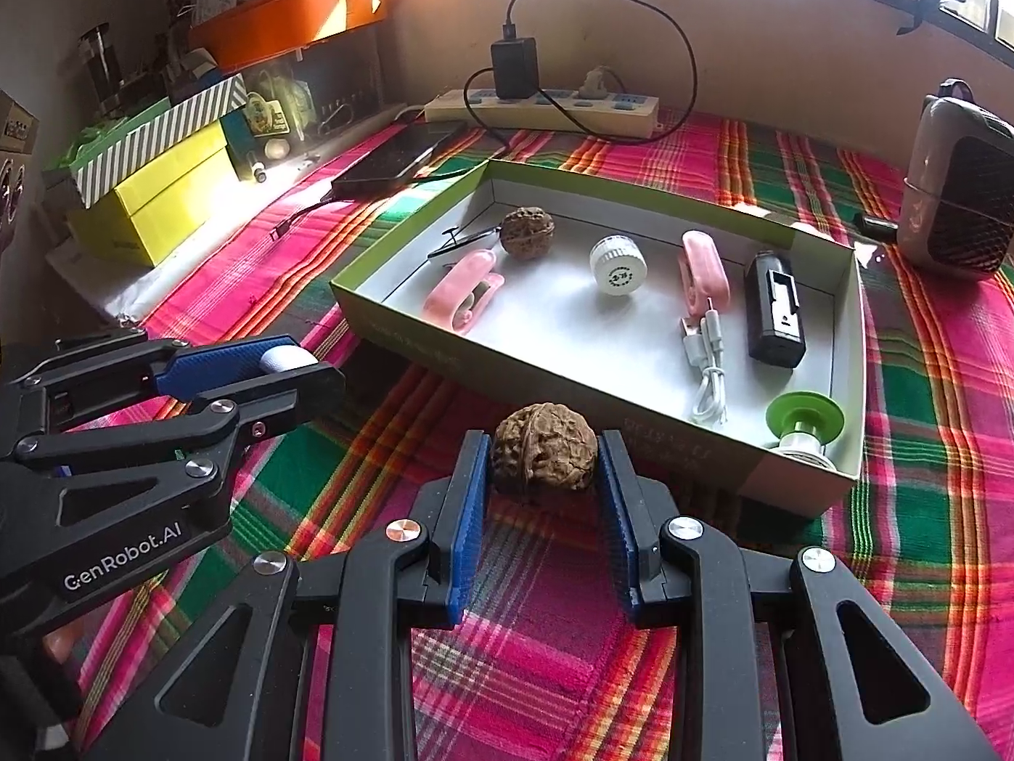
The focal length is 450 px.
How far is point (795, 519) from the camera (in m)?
0.141
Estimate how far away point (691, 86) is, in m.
0.444
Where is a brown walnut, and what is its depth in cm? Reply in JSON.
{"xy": [546, 447], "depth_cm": 10.6}
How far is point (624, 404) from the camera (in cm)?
14.7
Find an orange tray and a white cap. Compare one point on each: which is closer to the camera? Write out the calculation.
Orange tray: at (287, 17), depth ≈ 33.9 cm
White cap: at (617, 266), depth ≈ 21.9 cm
Depths: 21.9 < 33.9
Answer: white cap
